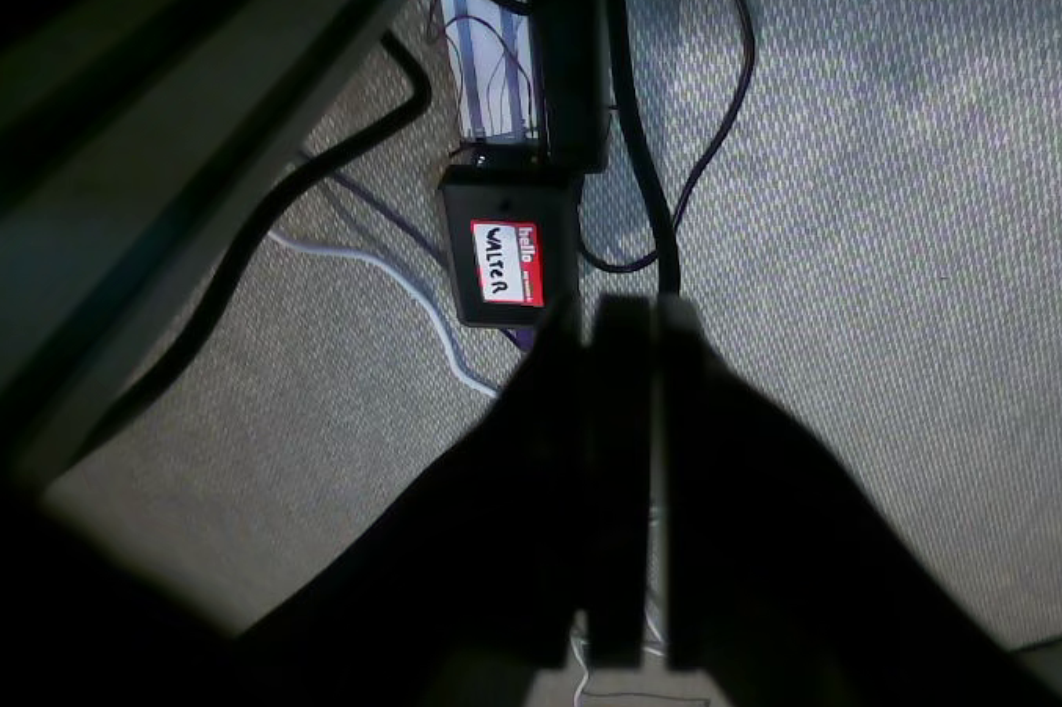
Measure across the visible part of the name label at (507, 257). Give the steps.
True size: about 6.8 cm
Edge pixels: (506, 221), (509, 304)
Apparent size = sqrt((509 - 506)^2 + (304 - 221)^2) = 83 px
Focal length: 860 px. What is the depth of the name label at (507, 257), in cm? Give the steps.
Distance = focal length * true size / apparent size = 860 * 6.8 / 83 = 70.5 cm
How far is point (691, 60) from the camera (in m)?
0.620
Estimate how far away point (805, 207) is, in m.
0.693
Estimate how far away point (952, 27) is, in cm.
59.5
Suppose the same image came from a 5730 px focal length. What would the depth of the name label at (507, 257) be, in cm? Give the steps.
Distance = focal length * true size / apparent size = 5730 * 6.8 / 83 = 469.4 cm
